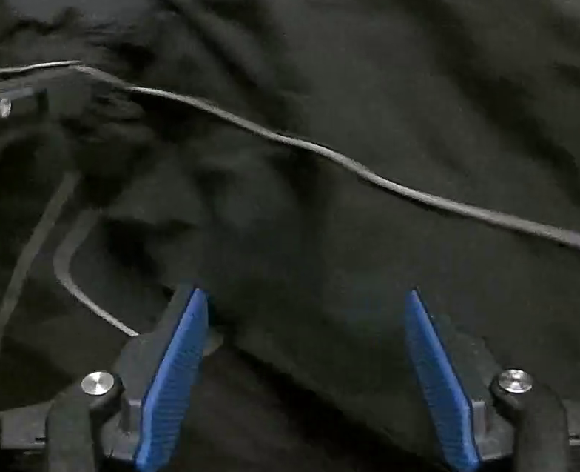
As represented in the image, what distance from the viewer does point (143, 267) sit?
0.643 feet

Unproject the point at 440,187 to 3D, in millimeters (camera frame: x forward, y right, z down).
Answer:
(152, 53, -16)

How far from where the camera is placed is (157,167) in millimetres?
200

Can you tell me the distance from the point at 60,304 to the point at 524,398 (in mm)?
204

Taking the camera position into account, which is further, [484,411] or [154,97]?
[154,97]

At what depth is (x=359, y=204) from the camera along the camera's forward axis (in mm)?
163

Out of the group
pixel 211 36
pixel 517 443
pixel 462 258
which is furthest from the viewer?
pixel 211 36

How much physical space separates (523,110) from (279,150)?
96mm

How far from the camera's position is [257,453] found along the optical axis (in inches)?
6.37

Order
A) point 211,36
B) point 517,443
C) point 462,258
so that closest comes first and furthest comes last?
1. point 517,443
2. point 462,258
3. point 211,36

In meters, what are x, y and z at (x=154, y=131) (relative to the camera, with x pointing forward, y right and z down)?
(0.207, -0.066, -0.049)

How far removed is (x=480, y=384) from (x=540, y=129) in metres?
0.101

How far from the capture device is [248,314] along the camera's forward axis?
17.2 cm

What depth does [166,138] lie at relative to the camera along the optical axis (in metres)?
0.203

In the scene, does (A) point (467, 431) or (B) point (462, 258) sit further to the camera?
(B) point (462, 258)

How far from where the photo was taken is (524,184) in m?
0.139

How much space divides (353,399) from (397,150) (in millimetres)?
91

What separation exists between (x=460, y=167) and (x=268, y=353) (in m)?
0.097

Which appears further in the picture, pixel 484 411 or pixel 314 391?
pixel 314 391

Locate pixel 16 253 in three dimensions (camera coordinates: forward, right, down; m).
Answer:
(0.217, -0.151, 0.014)

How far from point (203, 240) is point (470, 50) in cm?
13.1

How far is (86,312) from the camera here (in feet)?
0.648

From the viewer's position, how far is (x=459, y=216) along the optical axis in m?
0.148
